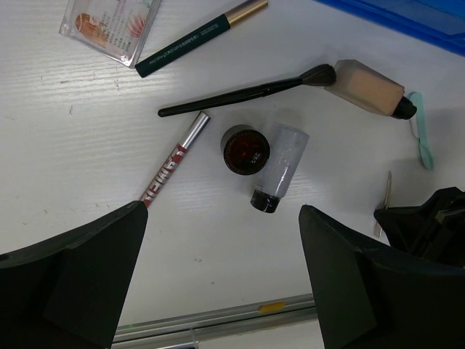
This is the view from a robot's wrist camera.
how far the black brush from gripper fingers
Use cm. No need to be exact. approximately 19 cm
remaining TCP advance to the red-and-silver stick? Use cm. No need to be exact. approximately 14 cm
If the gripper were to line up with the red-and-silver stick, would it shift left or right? left
